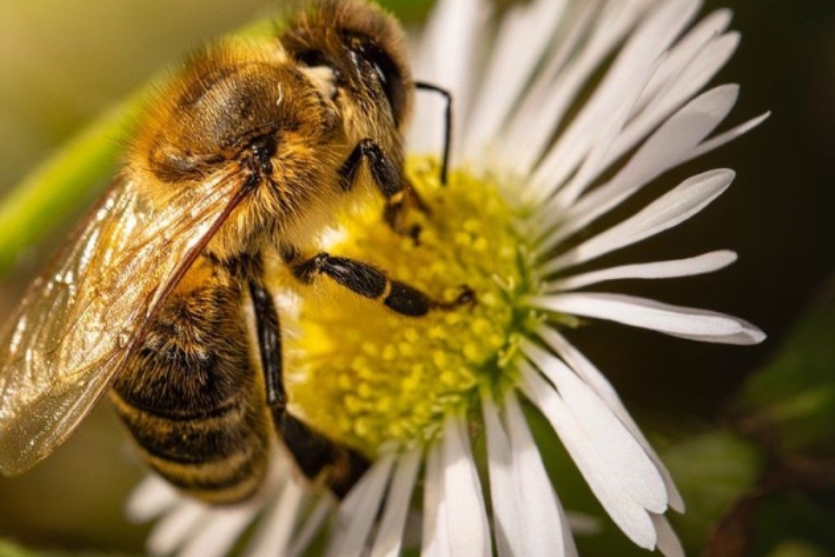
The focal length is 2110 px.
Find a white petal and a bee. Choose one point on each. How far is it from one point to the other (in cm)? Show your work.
White petal: pixel (654, 316), depth ≈ 4.4 cm
Bee: pixel (211, 261), depth ≈ 4.6 cm
Offset across the image ≈ 0.9 cm
Depth offset = 4.6 - 4.4 = 0.2 cm
Distance = √(offset across the image² + depth offset²) = √(0.9² + 0.2²) = 0.9 cm
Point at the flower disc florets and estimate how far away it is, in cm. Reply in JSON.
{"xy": [432, 349], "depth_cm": 4.9}
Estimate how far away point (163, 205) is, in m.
0.045
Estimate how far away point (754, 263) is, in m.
0.063
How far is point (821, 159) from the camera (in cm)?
6.4
